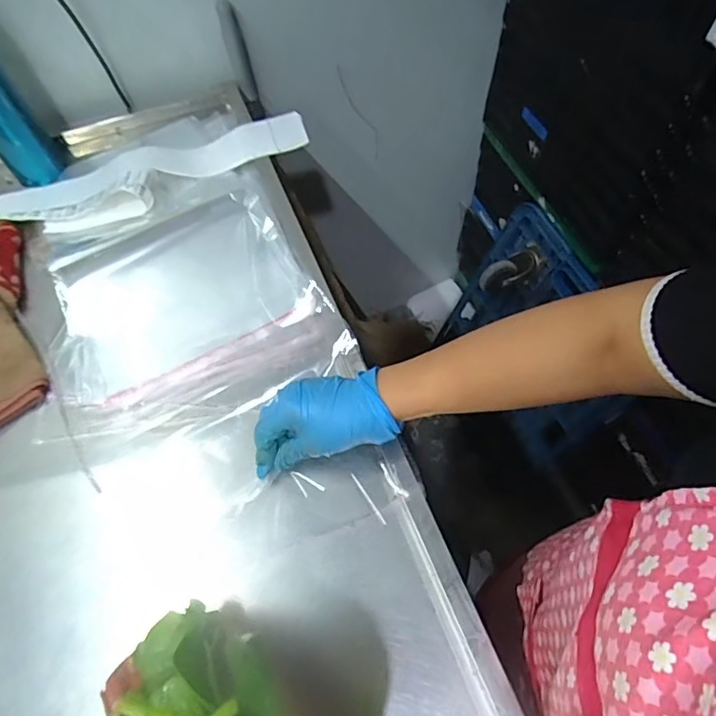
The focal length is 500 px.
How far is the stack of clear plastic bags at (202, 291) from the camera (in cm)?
57.4
